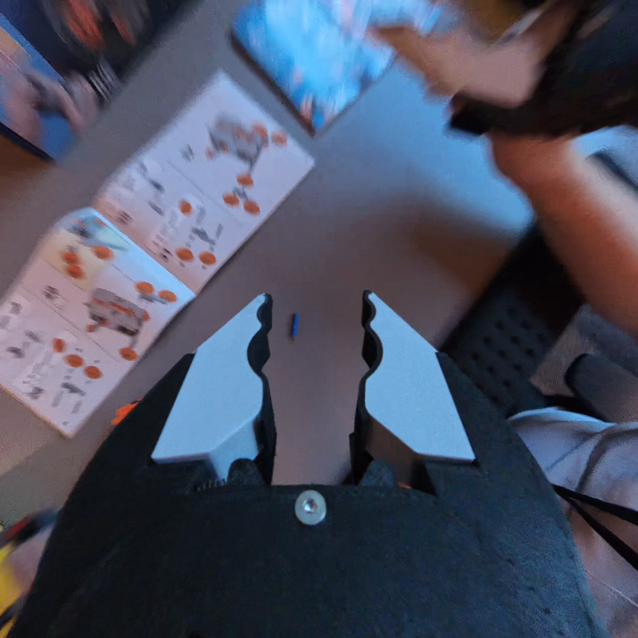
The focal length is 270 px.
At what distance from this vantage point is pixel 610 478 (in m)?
0.28

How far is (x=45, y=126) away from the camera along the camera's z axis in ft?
0.76

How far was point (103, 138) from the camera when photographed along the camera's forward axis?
26.0 centimetres

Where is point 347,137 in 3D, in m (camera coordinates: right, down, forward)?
(0.030, -0.193, 0.287)

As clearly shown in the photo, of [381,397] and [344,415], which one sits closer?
[381,397]

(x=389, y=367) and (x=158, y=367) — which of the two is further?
(x=158, y=367)

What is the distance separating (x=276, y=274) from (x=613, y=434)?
430 mm

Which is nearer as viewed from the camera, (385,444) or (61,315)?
(385,444)

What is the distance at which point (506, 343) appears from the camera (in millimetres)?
290

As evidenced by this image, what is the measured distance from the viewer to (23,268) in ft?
0.84

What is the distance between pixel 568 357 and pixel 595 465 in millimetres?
939

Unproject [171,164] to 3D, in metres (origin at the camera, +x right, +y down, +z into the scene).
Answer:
(-0.145, -0.151, 0.264)

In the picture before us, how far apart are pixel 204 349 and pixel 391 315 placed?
0.07 meters

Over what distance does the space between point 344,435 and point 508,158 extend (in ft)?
0.98

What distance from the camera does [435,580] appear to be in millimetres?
42

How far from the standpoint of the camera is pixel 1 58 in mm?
184

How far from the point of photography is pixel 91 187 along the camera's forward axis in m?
0.26
